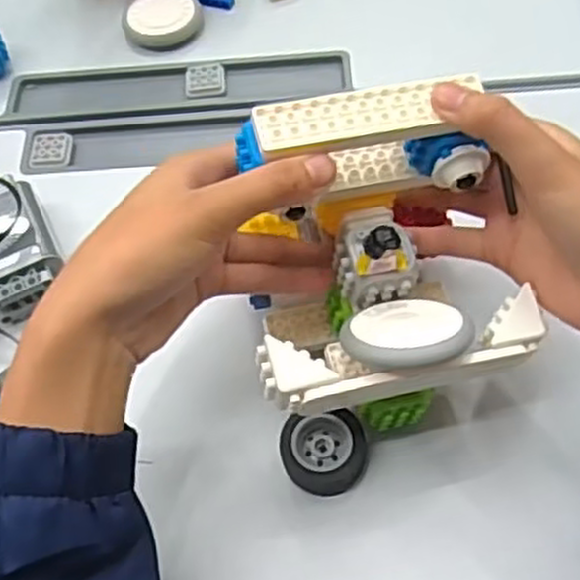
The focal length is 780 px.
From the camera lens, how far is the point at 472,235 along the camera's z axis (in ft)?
1.29

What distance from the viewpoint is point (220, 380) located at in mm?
425

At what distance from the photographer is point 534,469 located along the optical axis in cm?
39.1

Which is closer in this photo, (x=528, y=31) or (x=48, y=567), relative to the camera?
(x=48, y=567)

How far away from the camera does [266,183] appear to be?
0.31 metres

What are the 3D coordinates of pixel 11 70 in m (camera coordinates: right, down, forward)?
(-0.200, -0.158, 0.563)

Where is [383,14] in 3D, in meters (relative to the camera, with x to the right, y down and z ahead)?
(0.068, -0.200, 0.569)

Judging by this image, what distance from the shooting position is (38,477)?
0.936 ft

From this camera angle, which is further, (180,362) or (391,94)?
(180,362)

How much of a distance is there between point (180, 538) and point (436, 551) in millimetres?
127

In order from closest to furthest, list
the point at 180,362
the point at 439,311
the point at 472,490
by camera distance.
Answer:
the point at 439,311 → the point at 472,490 → the point at 180,362

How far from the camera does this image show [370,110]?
0.34 m

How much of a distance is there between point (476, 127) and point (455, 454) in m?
0.17

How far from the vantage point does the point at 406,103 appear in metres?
0.34

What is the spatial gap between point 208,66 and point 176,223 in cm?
27.8

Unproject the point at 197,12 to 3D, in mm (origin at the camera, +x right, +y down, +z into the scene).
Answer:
(-68, -203, 572)

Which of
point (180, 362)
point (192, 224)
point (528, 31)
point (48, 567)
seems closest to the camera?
point (48, 567)

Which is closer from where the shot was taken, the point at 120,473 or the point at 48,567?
the point at 48,567

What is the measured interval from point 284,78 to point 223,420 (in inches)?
9.98

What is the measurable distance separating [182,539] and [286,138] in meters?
0.21

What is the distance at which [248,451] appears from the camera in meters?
0.41

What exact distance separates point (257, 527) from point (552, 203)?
8.32 inches

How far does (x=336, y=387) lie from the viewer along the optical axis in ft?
1.10
